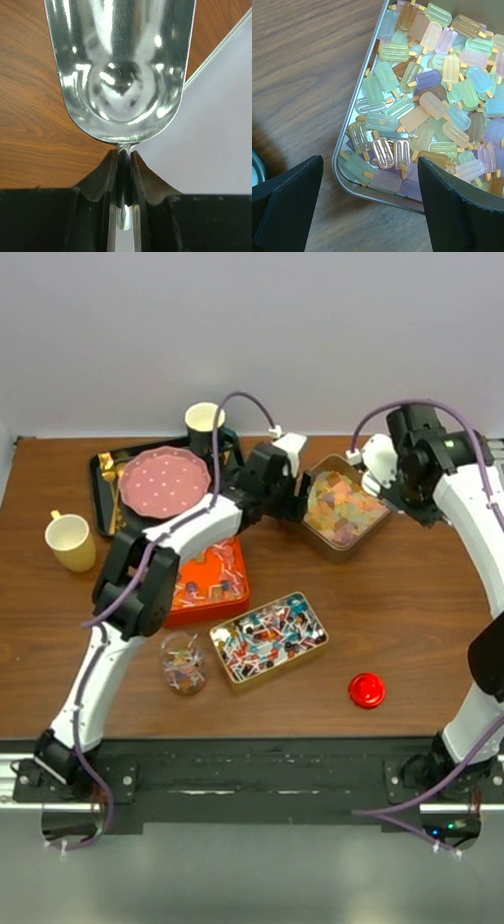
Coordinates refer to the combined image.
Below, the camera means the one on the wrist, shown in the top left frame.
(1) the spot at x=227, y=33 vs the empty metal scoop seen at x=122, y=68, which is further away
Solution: The spot at x=227, y=33.
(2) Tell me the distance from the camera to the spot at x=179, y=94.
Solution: 103 mm.
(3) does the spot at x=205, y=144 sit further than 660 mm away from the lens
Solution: No.
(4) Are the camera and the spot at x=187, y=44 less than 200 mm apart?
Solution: Yes.
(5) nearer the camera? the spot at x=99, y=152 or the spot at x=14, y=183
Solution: The spot at x=14, y=183.
